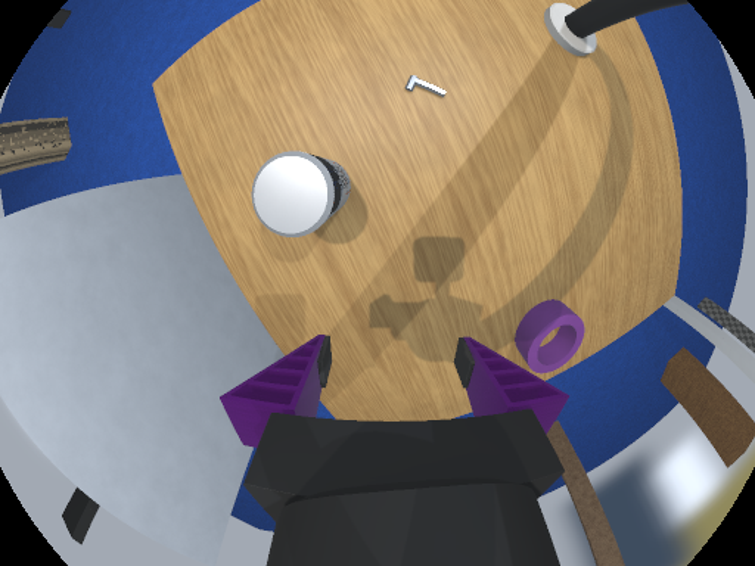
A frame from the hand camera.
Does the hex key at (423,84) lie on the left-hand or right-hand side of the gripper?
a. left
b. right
b
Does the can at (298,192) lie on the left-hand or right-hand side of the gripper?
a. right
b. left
b
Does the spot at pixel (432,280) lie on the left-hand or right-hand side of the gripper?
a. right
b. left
a
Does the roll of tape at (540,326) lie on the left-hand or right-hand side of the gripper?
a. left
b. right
b
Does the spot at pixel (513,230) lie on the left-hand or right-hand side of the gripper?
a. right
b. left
a
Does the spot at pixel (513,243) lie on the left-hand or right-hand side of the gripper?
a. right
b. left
a
